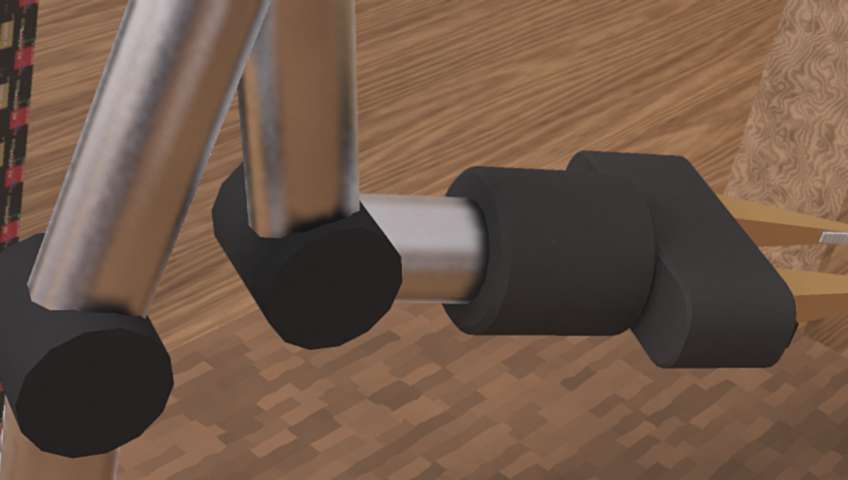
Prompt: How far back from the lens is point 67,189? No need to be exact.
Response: 2ft

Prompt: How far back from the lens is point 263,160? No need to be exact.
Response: 2ft

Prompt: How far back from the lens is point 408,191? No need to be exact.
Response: 9ft

